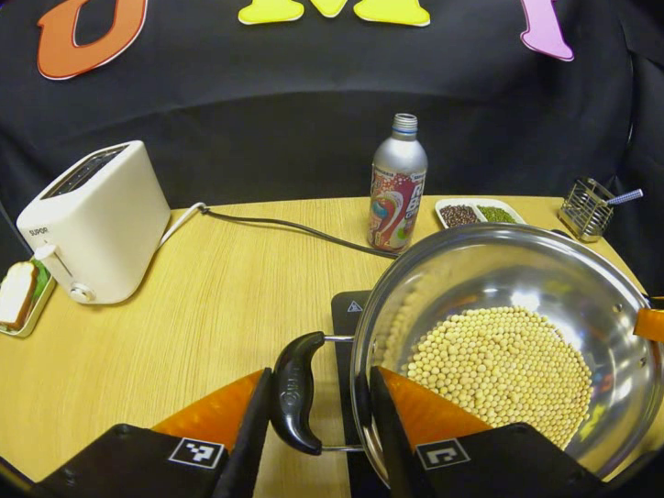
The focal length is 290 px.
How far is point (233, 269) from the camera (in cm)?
34.1
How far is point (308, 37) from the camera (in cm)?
36.5
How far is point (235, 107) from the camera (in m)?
0.427
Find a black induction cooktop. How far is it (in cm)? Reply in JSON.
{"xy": [348, 309], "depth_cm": 28.0}
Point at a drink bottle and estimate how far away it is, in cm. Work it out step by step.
Pixel: (398, 186)
Edge pixels: (371, 179), (424, 187)
Apparent size = sqrt((424 - 371)^2 + (187 - 179)^2) = 54 px
Physical size ≈ 5.8 cm
Depth = focal length * physical size / apparent size = 290 * 5.8 / 54 = 31.1 cm
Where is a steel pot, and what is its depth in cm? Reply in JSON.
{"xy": [525, 273], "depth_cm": 21.7}
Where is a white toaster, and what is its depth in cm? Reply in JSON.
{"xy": [94, 218], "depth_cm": 22.8}
